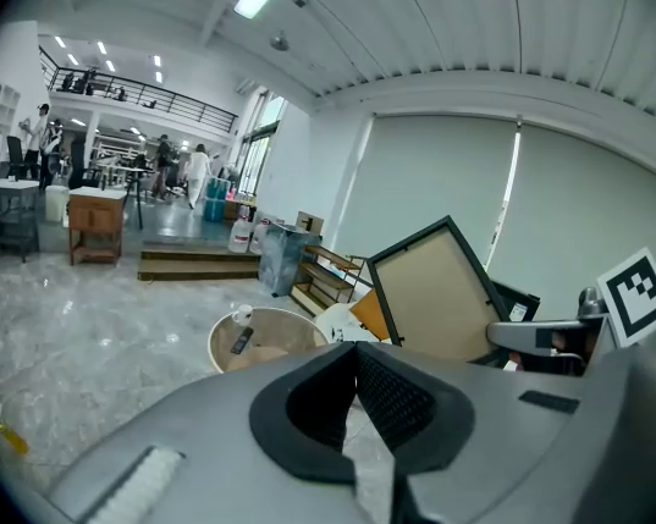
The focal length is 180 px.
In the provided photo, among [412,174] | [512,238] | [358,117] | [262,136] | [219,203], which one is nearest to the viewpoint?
[512,238]

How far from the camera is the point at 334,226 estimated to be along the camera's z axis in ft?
7.705

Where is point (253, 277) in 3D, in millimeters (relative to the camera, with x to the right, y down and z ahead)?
(-989, 214, 2397)

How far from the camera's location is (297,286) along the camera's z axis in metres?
2.138

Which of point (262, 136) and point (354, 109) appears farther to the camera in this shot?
point (262, 136)

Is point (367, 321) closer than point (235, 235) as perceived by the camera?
Yes

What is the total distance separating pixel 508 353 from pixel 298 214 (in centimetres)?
269.7

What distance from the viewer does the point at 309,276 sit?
7.739 feet

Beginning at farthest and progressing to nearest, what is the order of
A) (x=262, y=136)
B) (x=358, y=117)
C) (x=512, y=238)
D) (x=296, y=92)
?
(x=262, y=136)
(x=296, y=92)
(x=358, y=117)
(x=512, y=238)

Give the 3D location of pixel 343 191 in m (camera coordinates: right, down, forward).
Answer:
(0.189, -0.896, 2.219)

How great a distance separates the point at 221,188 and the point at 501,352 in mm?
4239

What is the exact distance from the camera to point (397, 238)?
72.92 inches

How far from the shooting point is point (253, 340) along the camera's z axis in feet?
3.540

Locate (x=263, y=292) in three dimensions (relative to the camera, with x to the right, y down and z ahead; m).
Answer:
(-0.766, 0.361, 2.142)

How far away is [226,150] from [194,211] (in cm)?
372.3

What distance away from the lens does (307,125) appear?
2.621 meters

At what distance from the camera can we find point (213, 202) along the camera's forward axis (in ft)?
10.934

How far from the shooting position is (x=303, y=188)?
262.0cm

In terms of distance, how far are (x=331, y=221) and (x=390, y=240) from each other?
0.784 metres

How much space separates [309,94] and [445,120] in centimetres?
208.6

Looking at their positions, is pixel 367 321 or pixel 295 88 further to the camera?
pixel 295 88

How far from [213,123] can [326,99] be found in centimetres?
558.1

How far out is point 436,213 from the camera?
155.7 centimetres
